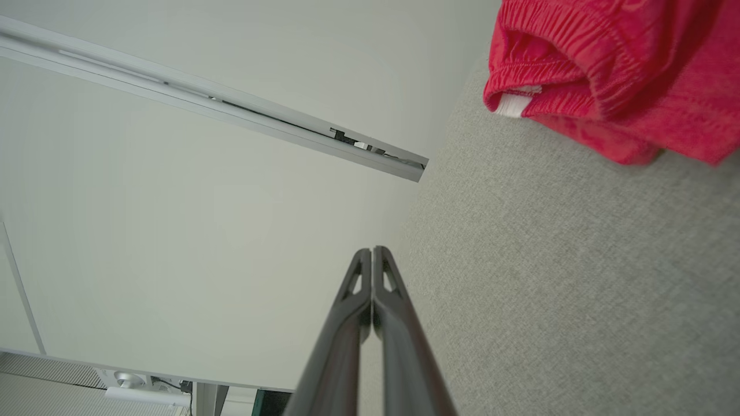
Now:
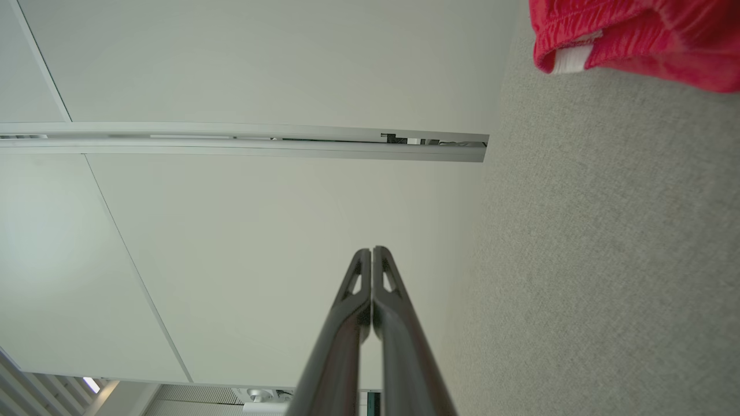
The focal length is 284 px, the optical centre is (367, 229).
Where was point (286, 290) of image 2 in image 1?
[187, 267]
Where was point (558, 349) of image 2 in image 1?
[449, 359]
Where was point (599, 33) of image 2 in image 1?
[539, 89]
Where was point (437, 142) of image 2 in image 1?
[382, 152]
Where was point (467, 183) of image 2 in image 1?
[400, 198]
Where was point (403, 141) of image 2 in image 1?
[351, 142]
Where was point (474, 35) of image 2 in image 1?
[436, 65]
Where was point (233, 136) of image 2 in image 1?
[165, 81]
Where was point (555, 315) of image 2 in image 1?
[452, 328]
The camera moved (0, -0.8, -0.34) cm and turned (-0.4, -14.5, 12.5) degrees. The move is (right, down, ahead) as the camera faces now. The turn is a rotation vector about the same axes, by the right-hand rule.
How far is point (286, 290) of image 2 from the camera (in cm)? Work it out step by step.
Same point in image 1: (187, 267)
Lens distortion: small
With the camera's turn undone = (187, 267) rotated by (0.4, 14.5, -12.5) degrees = (286, 288)
Parallax in y = 288 - 290 = -2 px, too small to triangulate
Estimated depth: about 82.2 cm
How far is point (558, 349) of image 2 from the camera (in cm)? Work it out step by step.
Same point in image 1: (449, 359)
Lens distortion: small
With the camera's turn undone = (449, 359) rotated by (0.4, 14.5, -12.5) degrees = (565, 341)
Parallax in y = 341 - 349 = -8 px, too small to triangulate
Estimated depth: about 20.4 cm
